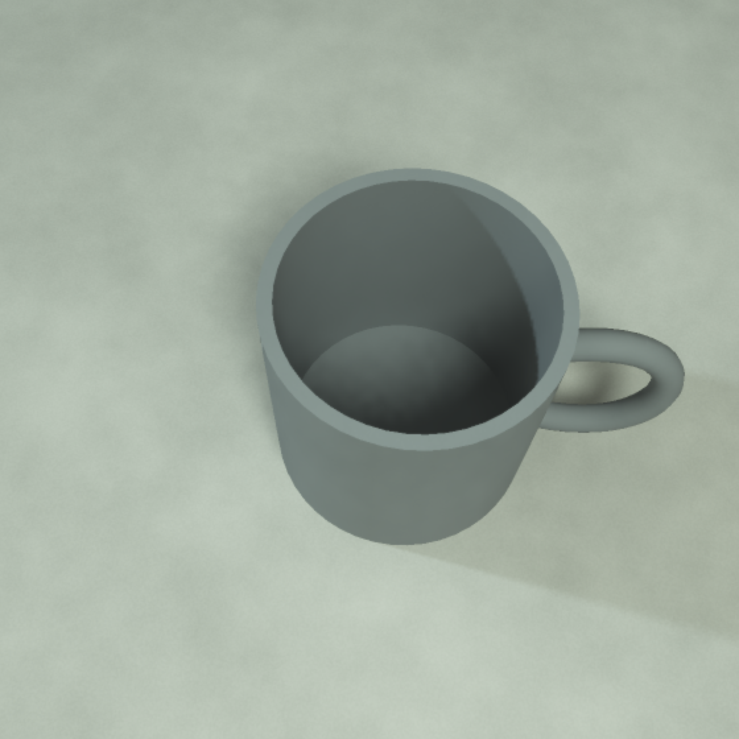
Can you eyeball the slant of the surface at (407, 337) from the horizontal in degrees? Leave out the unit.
0

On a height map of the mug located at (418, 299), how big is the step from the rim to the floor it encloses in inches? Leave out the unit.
3.6

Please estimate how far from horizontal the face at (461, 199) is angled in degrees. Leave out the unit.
90

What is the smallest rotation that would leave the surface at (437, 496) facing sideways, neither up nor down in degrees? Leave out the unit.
0

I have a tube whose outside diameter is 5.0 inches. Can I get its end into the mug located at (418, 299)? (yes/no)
No

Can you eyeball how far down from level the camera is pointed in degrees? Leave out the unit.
64

